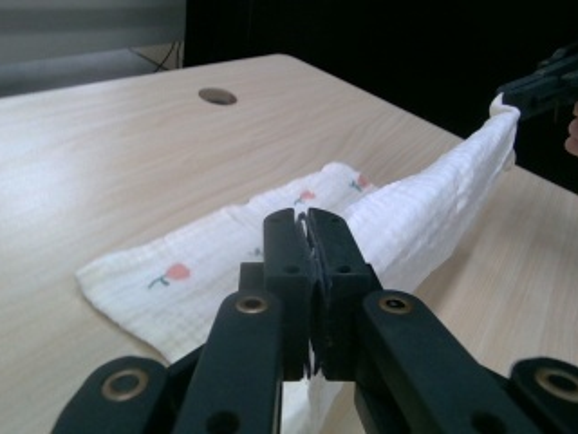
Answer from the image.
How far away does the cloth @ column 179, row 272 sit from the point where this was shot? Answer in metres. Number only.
0.26
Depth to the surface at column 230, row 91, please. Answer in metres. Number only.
0.51
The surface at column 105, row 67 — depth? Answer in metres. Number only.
1.91
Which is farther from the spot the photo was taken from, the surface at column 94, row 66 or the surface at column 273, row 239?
surface at column 94, row 66
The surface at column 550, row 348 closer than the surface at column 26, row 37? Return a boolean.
True
